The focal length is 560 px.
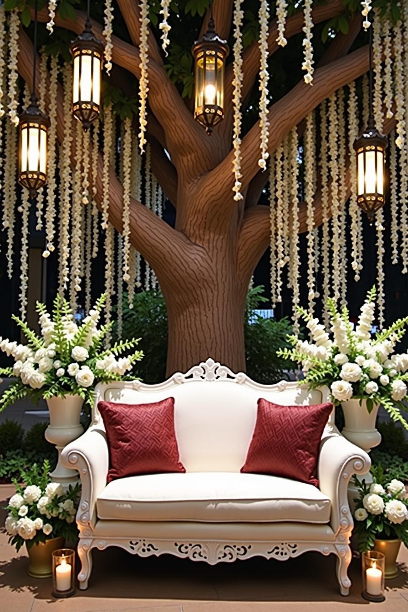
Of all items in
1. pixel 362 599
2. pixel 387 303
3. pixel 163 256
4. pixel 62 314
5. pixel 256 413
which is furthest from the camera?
pixel 387 303

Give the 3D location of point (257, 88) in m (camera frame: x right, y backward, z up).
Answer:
(0.44, -4.61, 1.80)

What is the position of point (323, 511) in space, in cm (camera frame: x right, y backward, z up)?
(49, -227, -84)

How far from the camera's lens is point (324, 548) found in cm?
227

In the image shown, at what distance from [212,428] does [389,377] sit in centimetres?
92

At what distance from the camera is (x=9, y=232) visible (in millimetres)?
4109

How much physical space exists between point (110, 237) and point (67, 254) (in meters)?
0.39

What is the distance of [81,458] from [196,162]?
2394 mm

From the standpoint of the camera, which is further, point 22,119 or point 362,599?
point 22,119

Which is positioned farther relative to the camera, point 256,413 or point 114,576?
point 256,413

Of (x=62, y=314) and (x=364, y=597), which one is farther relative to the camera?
(x=62, y=314)

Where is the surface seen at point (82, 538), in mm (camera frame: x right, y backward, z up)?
(-503, -2297, -958)

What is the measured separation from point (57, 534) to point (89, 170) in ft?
8.27

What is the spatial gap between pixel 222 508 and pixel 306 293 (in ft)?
32.9

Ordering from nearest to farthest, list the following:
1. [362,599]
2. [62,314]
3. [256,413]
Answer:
[362,599] < [256,413] < [62,314]

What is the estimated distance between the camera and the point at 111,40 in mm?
3680

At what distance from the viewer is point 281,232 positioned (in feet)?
13.0

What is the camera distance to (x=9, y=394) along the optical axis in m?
2.68

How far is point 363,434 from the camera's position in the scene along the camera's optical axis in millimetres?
2656

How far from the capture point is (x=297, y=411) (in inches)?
105

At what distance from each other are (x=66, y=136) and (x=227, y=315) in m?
1.66

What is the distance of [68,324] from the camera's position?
2873mm

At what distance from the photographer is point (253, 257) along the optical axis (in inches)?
163
